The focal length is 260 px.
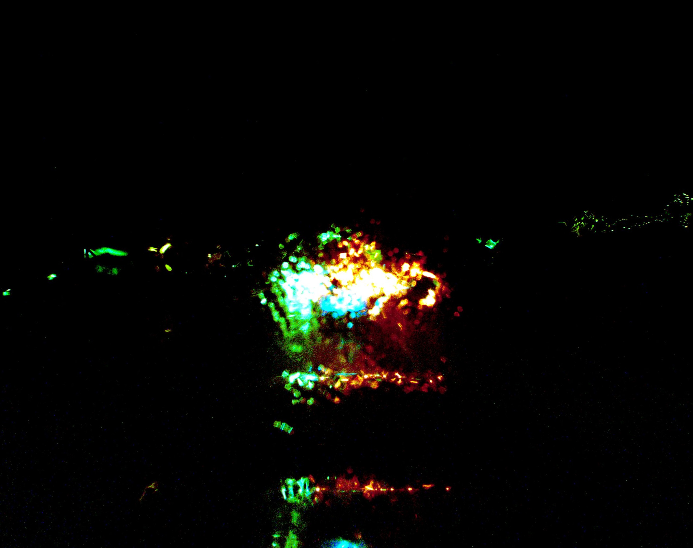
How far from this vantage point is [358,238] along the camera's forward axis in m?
52.3

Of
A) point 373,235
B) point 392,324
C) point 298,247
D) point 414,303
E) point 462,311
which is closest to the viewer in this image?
point 392,324

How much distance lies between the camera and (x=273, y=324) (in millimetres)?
8030

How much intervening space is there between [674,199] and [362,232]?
41.4 meters

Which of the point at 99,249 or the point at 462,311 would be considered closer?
the point at 462,311

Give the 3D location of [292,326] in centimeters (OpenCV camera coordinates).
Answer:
(-172, 155, 756)

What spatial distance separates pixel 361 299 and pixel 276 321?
115 inches

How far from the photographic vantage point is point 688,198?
13.2 m

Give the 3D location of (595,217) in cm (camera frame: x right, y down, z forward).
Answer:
(1594, -354, 1695)

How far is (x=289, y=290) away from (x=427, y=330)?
23565 mm

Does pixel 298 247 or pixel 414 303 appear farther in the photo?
pixel 298 247

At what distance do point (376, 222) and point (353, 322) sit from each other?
45488 millimetres

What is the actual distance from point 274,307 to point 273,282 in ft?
69.1

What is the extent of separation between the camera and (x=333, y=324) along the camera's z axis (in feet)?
25.4

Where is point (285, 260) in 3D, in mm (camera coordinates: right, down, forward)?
(-14151, -2450, 55357)

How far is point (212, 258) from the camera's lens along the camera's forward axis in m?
18.9

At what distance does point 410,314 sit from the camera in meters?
9.62

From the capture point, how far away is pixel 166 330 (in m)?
7.61

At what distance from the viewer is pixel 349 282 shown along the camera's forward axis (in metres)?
7.85

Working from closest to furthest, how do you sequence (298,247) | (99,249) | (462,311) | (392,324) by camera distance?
1. (392,324)
2. (462,311)
3. (298,247)
4. (99,249)

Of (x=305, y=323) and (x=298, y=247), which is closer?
(x=305, y=323)

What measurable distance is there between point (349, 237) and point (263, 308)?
41.3 m

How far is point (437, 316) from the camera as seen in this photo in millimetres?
9056
